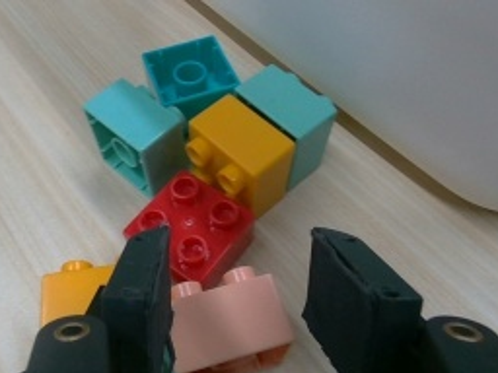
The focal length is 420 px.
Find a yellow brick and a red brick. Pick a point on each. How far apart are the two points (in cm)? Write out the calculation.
Yellow brick: at (240, 150), depth ~ 13.4 cm
Red brick: at (195, 228), depth ~ 13.5 cm
Difference across the image ~ 2.8 cm
Depth difference = 13.5 - 13.4 = 0.1 cm
Distance = sqrt(difference across the image**2 + depth difference**2) = sqrt(2.8**2 + 0.1**2) = 2.8 cm
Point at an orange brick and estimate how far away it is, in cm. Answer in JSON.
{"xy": [69, 292], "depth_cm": 11.2}
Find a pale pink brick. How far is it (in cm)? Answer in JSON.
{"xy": [228, 321], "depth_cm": 9.6}
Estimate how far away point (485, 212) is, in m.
0.155
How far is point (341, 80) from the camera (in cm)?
15.7
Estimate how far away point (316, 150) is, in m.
0.153
